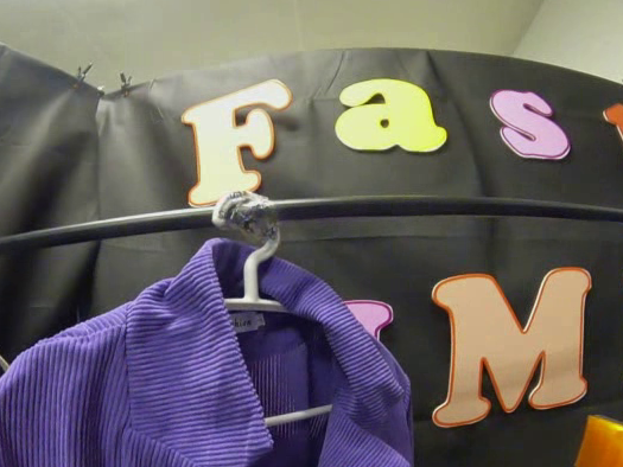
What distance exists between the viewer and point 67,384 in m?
0.141

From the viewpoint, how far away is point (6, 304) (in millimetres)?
498

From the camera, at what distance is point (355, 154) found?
75.0cm

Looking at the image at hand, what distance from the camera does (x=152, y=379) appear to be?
16.6 cm

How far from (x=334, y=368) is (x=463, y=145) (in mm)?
636

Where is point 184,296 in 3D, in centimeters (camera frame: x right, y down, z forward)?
(-6.8, 3.8, 19.2)

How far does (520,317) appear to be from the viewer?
571 mm

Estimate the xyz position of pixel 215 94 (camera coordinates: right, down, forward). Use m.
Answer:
(-0.219, -0.411, 0.886)

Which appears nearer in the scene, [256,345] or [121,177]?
[256,345]

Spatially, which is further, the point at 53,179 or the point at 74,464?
the point at 53,179

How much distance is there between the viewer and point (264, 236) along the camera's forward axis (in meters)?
0.280

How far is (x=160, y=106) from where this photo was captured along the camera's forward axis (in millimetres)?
909

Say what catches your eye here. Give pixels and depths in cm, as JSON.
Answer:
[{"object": "purple shirt", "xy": [192, 436], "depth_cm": 15.5}]

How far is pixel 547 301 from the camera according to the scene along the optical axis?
22.44 inches

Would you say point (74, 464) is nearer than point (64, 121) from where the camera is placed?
Yes

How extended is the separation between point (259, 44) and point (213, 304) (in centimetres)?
109.8

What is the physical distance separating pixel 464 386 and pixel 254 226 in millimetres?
497

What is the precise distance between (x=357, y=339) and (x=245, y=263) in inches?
3.93
